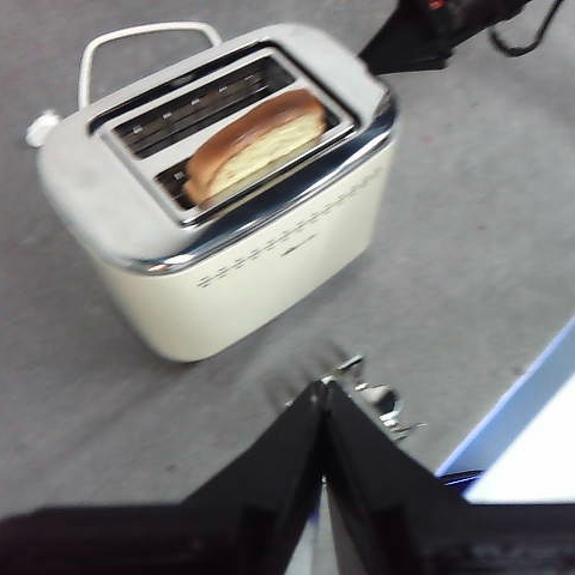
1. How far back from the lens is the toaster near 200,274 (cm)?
35.7 centimetres, roughly.
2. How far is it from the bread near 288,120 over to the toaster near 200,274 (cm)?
Straight line: 11.6 centimetres.
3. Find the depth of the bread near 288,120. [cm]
Its depth is about 35.4 centimetres.
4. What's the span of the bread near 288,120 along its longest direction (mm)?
close to 102 millimetres
